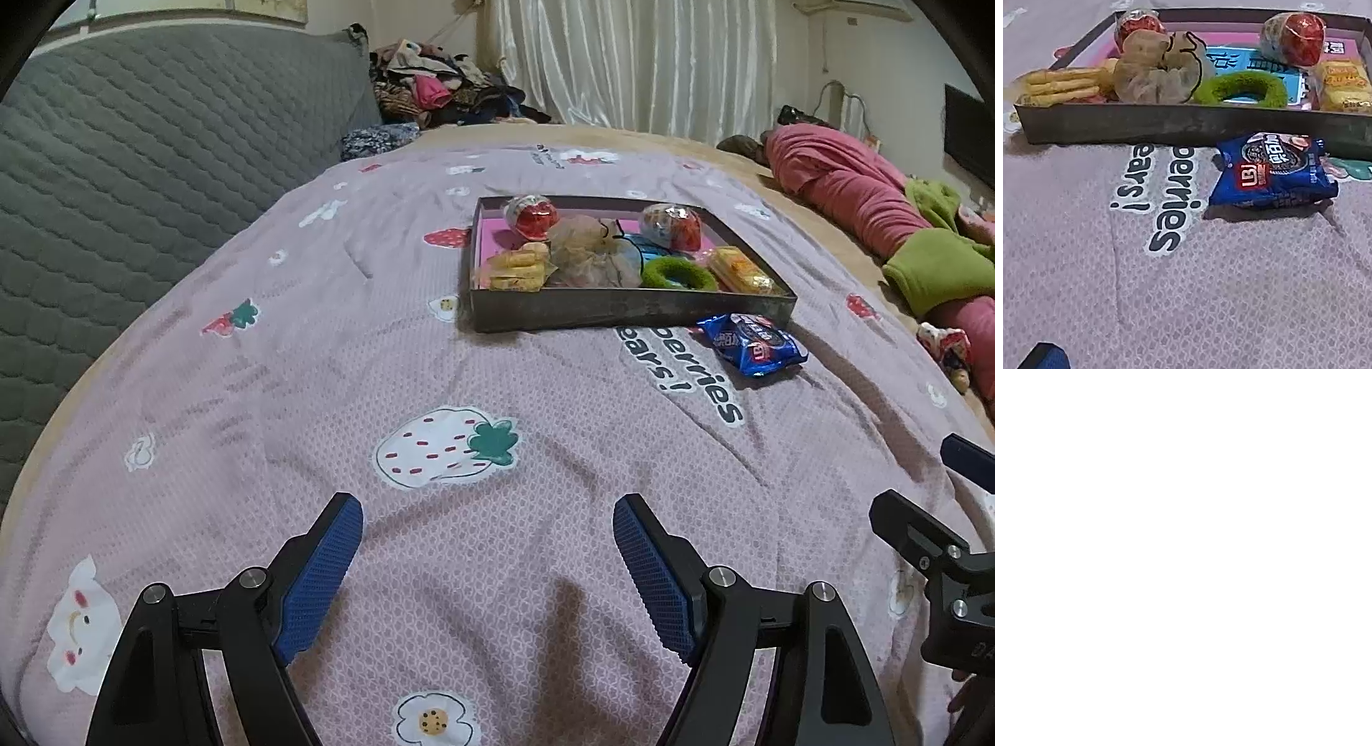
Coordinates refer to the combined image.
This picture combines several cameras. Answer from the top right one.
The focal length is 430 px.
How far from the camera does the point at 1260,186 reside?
9.47 inches

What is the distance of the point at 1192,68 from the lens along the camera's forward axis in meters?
0.35

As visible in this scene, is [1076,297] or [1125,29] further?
[1125,29]

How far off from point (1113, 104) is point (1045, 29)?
33.4 centimetres

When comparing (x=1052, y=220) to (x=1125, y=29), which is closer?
(x=1052, y=220)

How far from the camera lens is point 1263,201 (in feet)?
0.77

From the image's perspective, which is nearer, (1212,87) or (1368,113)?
(1368,113)

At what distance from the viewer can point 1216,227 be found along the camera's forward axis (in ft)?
0.78

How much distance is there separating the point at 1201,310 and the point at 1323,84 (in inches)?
8.36

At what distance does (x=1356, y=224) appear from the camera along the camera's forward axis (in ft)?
0.73

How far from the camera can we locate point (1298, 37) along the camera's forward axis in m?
0.37

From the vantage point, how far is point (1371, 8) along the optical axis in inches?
20.21

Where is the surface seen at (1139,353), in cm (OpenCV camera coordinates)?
(-2.2, 7.2, 17.4)

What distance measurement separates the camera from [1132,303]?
0.20 meters

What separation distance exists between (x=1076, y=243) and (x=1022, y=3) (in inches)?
25.09

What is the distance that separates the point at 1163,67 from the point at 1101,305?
22.9 centimetres

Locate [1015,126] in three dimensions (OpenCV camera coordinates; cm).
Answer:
(-15.9, -5.5, 37.2)
